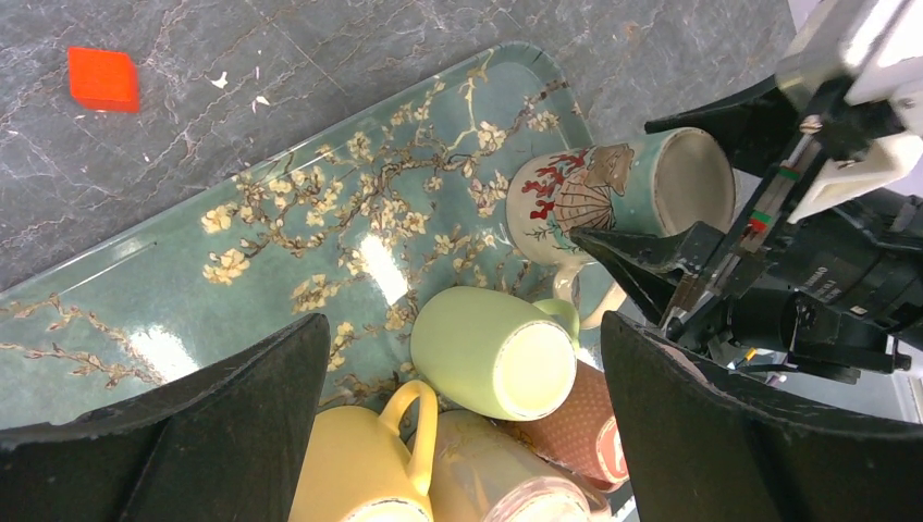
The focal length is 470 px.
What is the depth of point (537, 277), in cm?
38.9
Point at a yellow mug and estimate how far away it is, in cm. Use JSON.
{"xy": [348, 468], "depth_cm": 25.0}
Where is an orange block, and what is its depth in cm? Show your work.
Pixel: (103, 78)
Edge pixels: (103, 50), (103, 111)
Size in pixels = 111 - 50 = 61 px
True size ~ 3.1 cm
Depth = focal length * true size / size in pixels = 470 * 3.1 / 61 = 23.9 cm
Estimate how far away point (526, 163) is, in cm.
37.9
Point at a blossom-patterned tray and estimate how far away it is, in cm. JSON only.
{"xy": [218, 228], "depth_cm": 28.5}
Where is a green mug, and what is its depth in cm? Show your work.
Pixel: (495, 353)
Edge pixels: (471, 410), (516, 297)
Size in pixels = sqrt((516 - 471)**2 + (410 - 297)**2) = 122 px
True size ~ 7.3 cm
Depth = focal length * true size / size in pixels = 470 * 7.3 / 122 = 28.1 cm
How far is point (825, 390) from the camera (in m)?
0.59
